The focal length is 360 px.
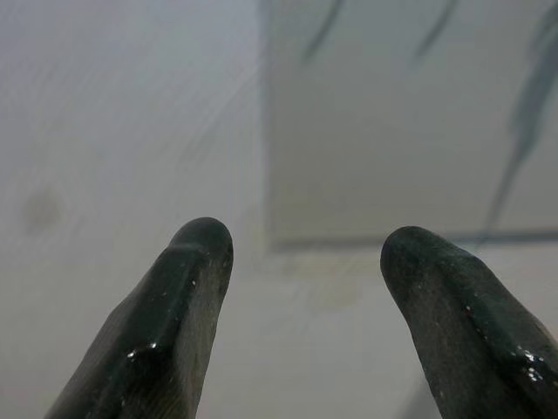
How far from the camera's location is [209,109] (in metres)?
0.21

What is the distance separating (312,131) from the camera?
21.8 centimetres

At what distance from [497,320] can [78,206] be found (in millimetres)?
242

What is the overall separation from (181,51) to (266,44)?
49mm

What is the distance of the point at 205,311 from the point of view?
0.08 metres

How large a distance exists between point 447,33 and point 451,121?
5.0 centimetres

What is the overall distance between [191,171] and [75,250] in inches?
3.93

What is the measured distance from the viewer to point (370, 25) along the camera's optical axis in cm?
19.8

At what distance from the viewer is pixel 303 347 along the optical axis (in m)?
0.28

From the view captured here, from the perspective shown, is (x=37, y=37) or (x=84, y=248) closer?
(x=37, y=37)

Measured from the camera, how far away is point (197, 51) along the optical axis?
20.2 cm

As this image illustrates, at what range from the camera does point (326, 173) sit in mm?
228

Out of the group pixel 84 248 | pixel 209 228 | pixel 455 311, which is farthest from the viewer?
pixel 84 248

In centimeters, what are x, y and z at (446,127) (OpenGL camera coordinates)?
(10.2, 5.1, -22.0)

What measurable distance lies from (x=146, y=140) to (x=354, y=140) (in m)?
0.13

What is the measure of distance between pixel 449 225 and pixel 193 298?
22.1 centimetres

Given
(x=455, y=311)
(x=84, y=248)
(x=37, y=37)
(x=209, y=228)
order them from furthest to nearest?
(x=84, y=248) > (x=37, y=37) > (x=209, y=228) > (x=455, y=311)

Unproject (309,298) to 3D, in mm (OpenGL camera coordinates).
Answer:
(19, -66, -262)

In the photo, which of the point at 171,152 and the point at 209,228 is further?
the point at 171,152

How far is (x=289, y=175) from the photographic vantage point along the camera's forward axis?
228 mm

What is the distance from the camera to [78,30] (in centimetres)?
19.5

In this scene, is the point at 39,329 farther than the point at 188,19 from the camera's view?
Yes

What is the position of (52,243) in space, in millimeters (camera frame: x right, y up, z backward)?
(-156, -23, -237)
